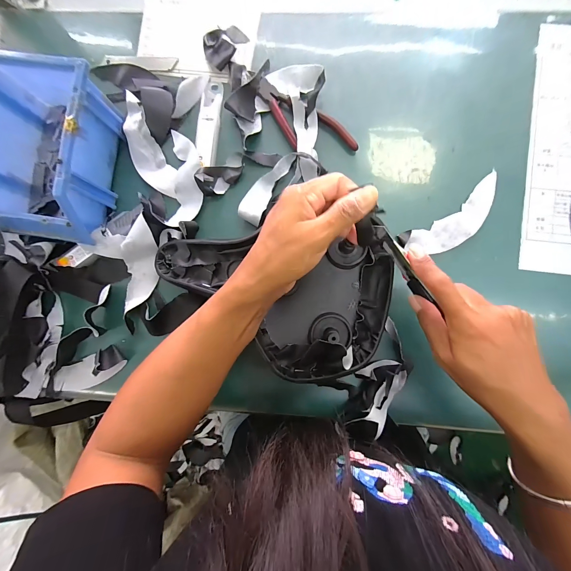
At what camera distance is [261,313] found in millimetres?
229

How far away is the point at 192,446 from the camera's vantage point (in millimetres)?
654

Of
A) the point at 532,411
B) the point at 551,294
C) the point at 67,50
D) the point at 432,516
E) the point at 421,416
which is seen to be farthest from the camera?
the point at 67,50

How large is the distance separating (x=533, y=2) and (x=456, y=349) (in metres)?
0.440

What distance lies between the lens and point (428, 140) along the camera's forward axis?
1.051ft

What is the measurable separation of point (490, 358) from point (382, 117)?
0.290 m

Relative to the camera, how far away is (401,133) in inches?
12.72

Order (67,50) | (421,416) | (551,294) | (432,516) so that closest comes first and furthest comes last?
1. (432,516)
2. (551,294)
3. (421,416)
4. (67,50)

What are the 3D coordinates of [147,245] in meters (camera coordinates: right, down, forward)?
(-0.161, -0.047, 0.314)

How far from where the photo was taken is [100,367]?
0.999 feet

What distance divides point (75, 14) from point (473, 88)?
560 mm

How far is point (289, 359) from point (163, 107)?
1.109 feet

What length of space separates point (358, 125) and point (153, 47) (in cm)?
28.2

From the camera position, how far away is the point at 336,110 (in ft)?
1.088

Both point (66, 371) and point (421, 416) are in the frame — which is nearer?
point (66, 371)

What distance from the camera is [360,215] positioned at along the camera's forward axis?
20.3cm

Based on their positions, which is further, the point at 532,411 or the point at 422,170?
the point at 422,170

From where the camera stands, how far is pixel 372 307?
28.0 cm

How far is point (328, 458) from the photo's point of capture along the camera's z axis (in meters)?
0.181

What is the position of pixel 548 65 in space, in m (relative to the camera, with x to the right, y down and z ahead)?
(0.312, -0.261, 0.318)

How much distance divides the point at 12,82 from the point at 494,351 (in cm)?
55.3

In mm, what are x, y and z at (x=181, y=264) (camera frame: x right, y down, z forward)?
(-112, -22, 288)

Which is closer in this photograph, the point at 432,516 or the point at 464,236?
the point at 432,516
